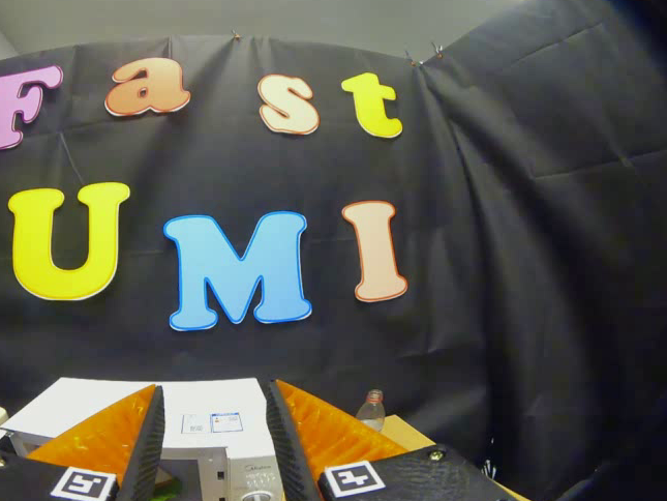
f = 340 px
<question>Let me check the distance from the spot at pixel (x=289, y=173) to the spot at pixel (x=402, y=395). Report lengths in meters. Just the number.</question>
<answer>0.768</answer>
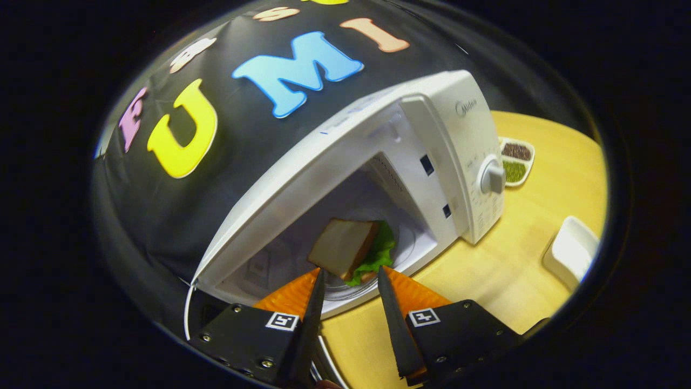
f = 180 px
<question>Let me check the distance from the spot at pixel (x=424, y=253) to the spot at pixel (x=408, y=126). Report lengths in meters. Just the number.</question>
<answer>0.194</answer>
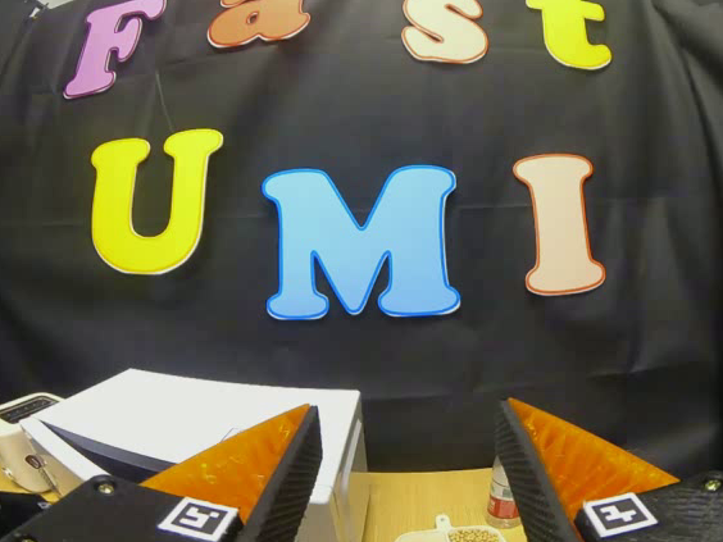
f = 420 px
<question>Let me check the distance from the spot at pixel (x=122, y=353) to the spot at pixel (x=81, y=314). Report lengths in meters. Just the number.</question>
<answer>0.131</answer>
